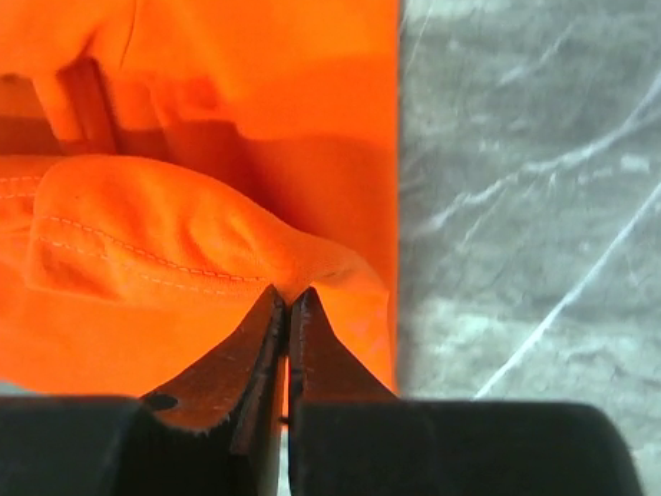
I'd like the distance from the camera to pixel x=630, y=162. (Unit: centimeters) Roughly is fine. around 18 centimeters
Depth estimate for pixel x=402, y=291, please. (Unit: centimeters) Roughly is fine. around 23 centimeters
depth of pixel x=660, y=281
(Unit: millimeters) around 206 millimeters
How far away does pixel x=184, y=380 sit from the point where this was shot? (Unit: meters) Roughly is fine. around 0.08 meters
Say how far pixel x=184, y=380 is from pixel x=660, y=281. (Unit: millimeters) around 186 millimeters
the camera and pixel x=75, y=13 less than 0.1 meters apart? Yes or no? no
